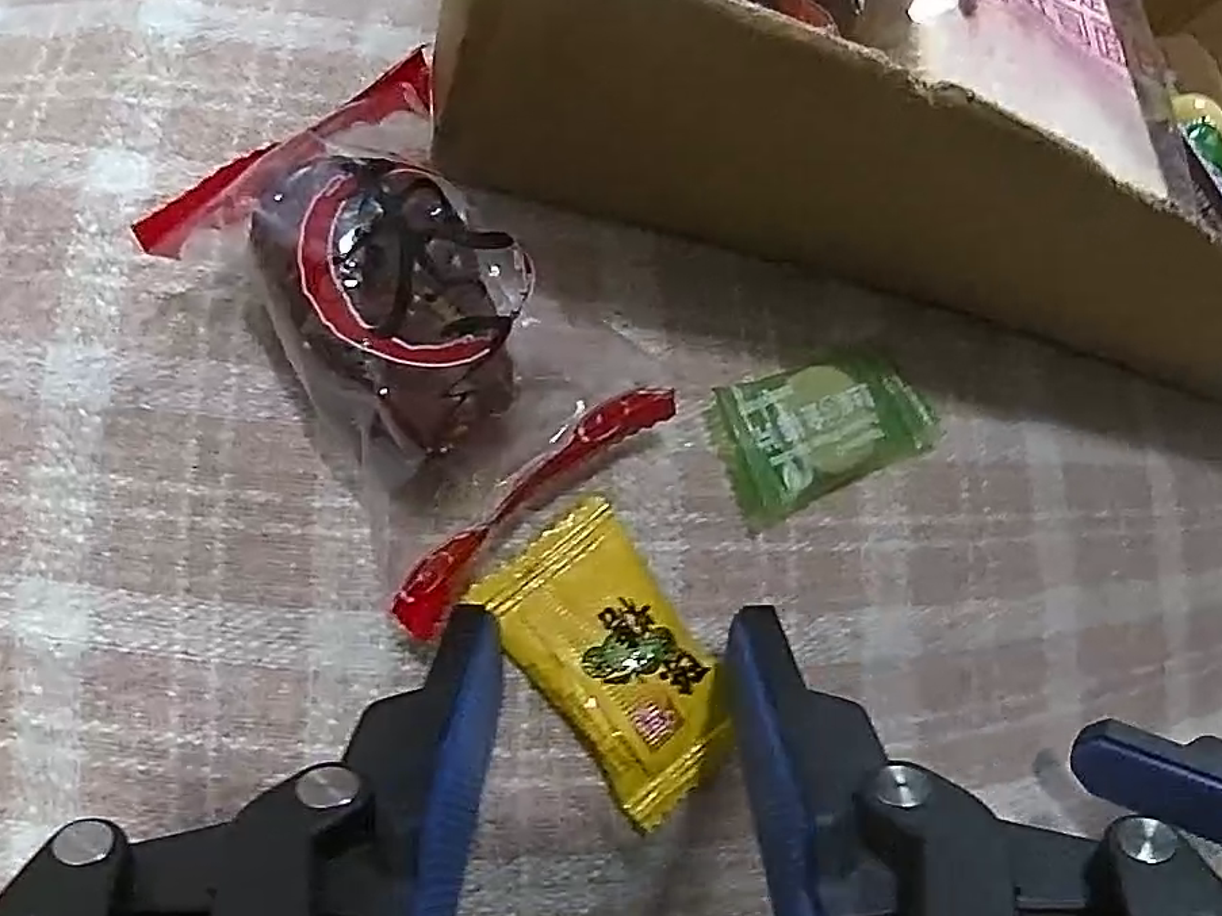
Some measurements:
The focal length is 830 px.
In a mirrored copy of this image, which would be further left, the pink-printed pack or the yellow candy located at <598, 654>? The pink-printed pack.
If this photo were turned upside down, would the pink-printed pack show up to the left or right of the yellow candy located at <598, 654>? Left.
